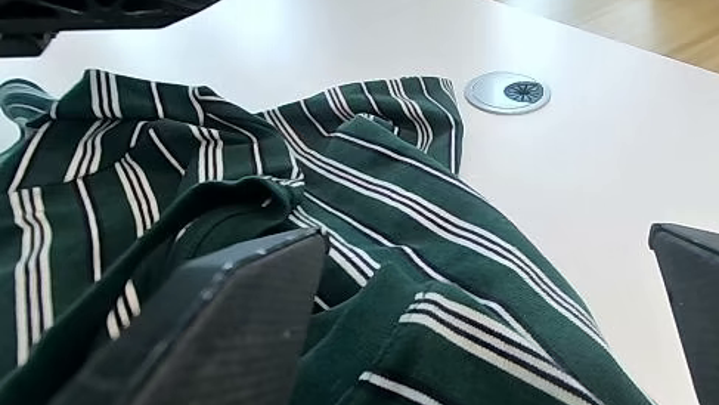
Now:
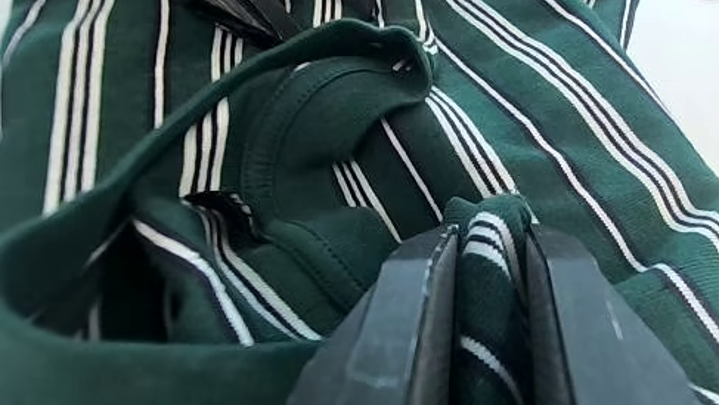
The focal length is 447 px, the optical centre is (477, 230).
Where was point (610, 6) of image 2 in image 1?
[442, 141]
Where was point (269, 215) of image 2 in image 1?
hidden
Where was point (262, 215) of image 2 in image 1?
hidden
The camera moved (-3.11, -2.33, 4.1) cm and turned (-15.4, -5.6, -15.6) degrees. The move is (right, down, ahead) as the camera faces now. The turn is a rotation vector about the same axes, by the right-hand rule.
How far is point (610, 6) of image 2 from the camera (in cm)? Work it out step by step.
Same point in image 1: (442, 141)
Lens distortion: small
Corrected for the turn = (442, 141) rotated by (15.4, 5.6, 15.6) degrees = (529, 6)
Shift in x = 529 - 610 = -81 px
Pixels from centre = 529 - 477 = 52 px
Depth = (focal length * move right - pixels from centre * move ahead) / shift = (447 * (-3.11) - 52 * 4.1) / (-81) = (-1390.17 - 213.2) / (-81) = -1603.37 / (-81) = 19.8 cm
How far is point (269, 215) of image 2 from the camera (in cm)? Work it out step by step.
Same point in image 1: hidden, so can't triangulate
Estimated depth: about 10.8 cm
